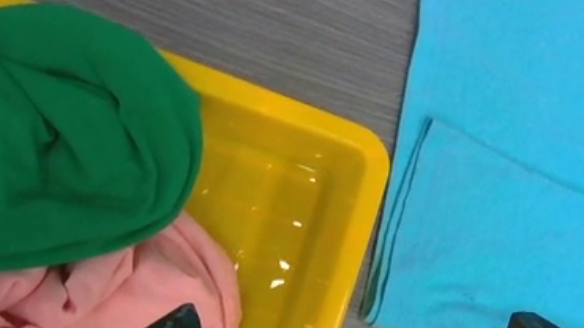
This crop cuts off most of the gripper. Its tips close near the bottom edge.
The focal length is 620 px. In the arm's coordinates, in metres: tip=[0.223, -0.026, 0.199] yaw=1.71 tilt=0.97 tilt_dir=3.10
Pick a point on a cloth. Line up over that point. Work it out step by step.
Cloth: at (35, 136)
Going straight down, the gripper lands at: (272, 304)
Gap right in the image: about -0.101 m
Gap up in the image: about 0.068 m
Image right, in the arm's axes = (cos(yaw), sin(yaw)) = (cos(1.71), sin(1.71)) = (-0.139, 0.990)
Image up, in the arm's axes = (-sin(yaw), cos(yaw)) = (-0.990, -0.139)
Move = gap right * image right + gap up * image up = -0.101 * (-0.139, 0.990) + 0.068 * (-0.990, -0.139) = (-0.053, -0.109) m
New position = tip + move = (0.223, -0.026) + (-0.053, -0.109) = (0.170, -0.135) m
Distance to move = sqrt((-0.053)^2 + (-0.109)^2) = 0.121 m
Lined up to begin with (within 0.02 m)? 0.121 >= 0.02, so no
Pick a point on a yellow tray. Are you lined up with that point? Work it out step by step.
Yellow tray: at (292, 180)
Going straight down, the gripper lands at: (272, 304)
Gap right in the image: about 0.009 m
Gap up in the image: about 0.067 m
Image right, in the arm's axes = (cos(yaw), sin(yaw)) = (cos(1.71), sin(1.71)) = (-0.139, 0.990)
Image up, in the arm's axes = (-sin(yaw), cos(yaw)) = (-0.990, -0.139)
Move = gap right * image right + gap up * image up = 0.009 * (-0.139, 0.990) + 0.067 * (-0.990, -0.139) = (-0.068, 0.000) m
New position = tip + move = (0.223, -0.026) + (-0.068, 0.000) = (0.155, -0.026) m
Distance to move = sqrt((-0.068)^2 + 0.000^2) = 0.068 m
Lined up (within 0.02 m)? 0.068 >= 0.02, so no
